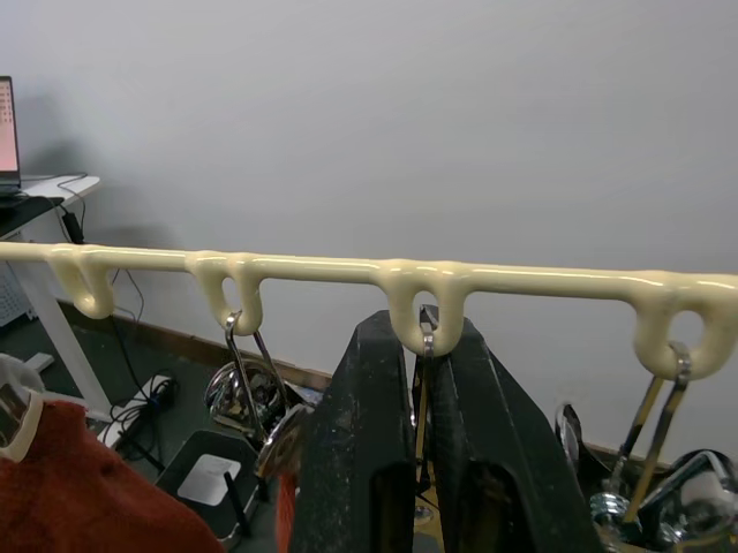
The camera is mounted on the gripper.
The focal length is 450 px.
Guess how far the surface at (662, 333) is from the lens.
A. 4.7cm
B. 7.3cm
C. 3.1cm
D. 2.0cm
B. 7.3cm
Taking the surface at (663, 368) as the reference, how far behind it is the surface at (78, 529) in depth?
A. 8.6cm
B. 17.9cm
A. 8.6cm
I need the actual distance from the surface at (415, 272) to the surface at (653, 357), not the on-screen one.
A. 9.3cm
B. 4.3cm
B. 4.3cm
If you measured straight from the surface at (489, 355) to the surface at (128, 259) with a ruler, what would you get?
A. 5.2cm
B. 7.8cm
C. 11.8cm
B. 7.8cm
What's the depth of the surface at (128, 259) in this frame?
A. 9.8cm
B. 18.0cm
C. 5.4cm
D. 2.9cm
A. 9.8cm
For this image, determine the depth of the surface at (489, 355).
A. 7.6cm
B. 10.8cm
A. 7.6cm
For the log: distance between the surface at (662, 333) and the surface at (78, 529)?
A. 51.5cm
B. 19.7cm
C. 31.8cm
B. 19.7cm
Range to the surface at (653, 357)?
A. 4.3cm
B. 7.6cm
B. 7.6cm
